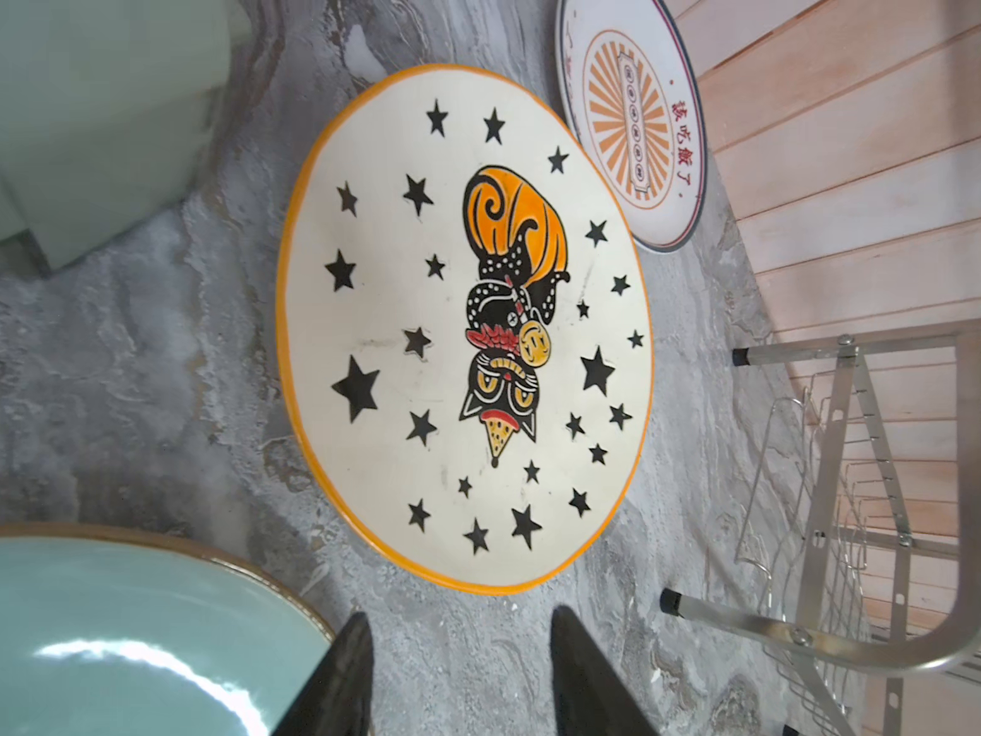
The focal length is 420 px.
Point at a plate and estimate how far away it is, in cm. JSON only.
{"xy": [463, 311], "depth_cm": 19.5}
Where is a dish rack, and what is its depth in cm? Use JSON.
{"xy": [808, 622], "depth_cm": 25.4}
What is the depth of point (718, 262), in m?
0.392
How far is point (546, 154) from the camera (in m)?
0.222
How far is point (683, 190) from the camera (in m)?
0.332
